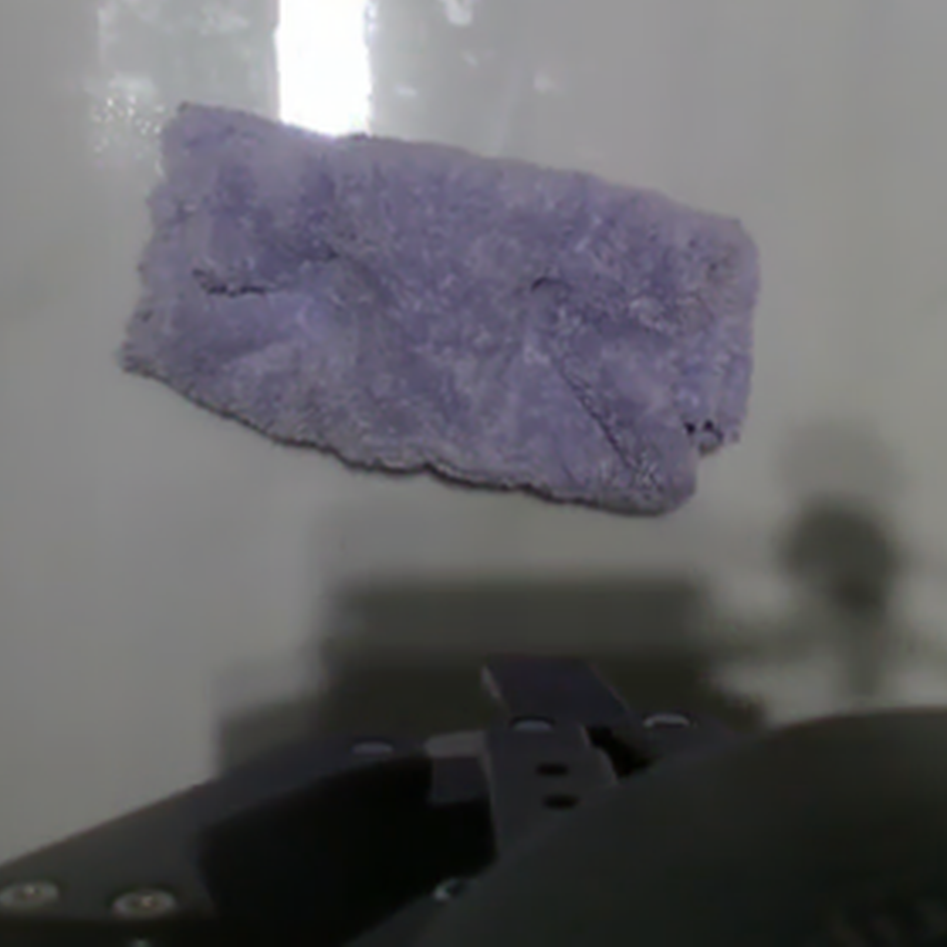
Check whether the width of the grey cloth near <458, 316> is under 200mm. True or false?
=> true
How far back from the lens is the grey cloth near <458, 316> in mm? Tell me briefly.
=> The grey cloth near <458, 316> sits about 357mm away.
What is the longest measurement of the grey cloth near <458, 316> in mm? Tell me briefly.
=> Maybe 151mm.
